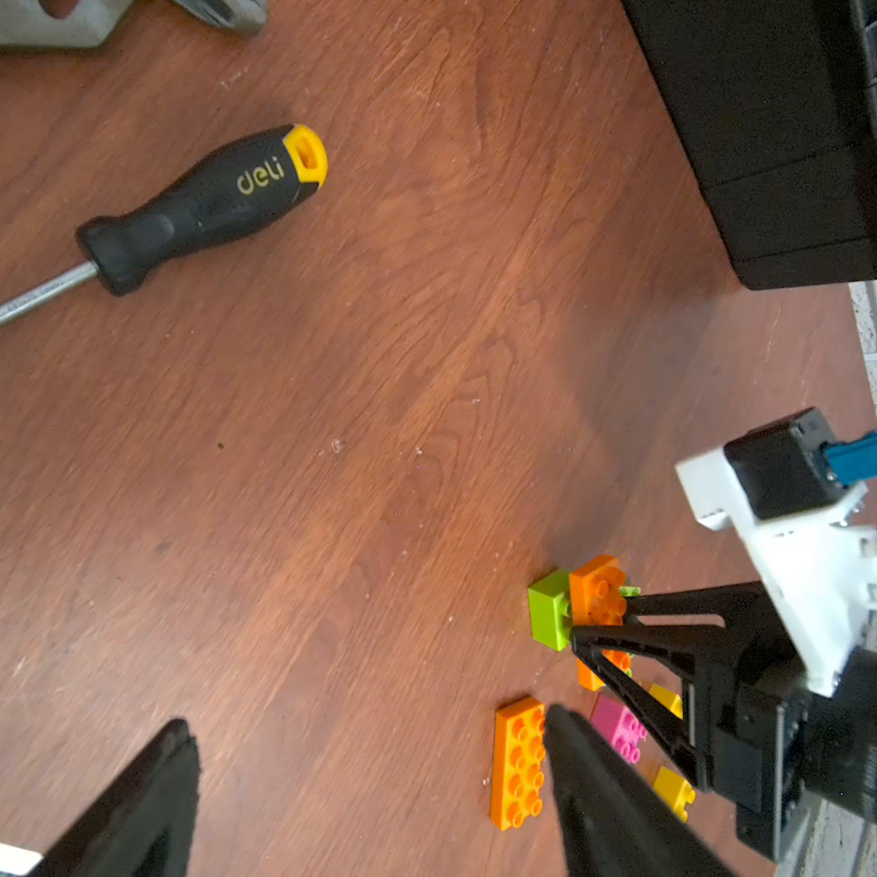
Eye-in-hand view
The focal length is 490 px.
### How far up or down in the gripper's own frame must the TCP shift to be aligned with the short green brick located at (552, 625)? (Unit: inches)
5.0 inches down.

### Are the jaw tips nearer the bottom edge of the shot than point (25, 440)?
Yes.

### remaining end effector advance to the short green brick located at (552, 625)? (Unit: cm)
~14.9 centimetres.

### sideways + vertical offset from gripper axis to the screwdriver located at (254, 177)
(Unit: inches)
1.7 inches left / 3.5 inches up.

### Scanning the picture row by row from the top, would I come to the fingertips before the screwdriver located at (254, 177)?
No.

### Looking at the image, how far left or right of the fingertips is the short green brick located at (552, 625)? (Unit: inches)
4.0 inches right.

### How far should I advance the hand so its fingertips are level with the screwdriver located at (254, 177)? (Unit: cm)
~12.3 centimetres.

